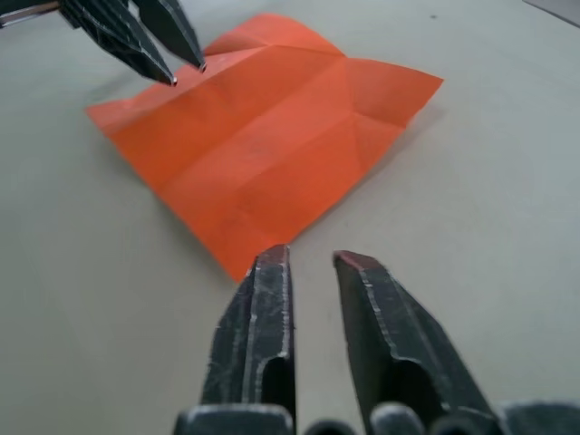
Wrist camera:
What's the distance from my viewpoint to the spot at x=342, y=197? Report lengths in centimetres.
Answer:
The spot at x=342, y=197 sits about 16.8 cm away.
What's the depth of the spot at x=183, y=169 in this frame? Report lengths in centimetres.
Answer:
It's roughly 18.5 cm from the lens.
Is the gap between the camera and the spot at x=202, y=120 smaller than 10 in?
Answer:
yep
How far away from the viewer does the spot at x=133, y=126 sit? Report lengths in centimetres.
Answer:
19.9 cm.
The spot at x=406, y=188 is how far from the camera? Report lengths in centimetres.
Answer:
It's roughly 16.7 cm from the lens.
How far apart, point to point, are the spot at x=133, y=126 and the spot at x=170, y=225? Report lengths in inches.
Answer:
Around 2.8 in.
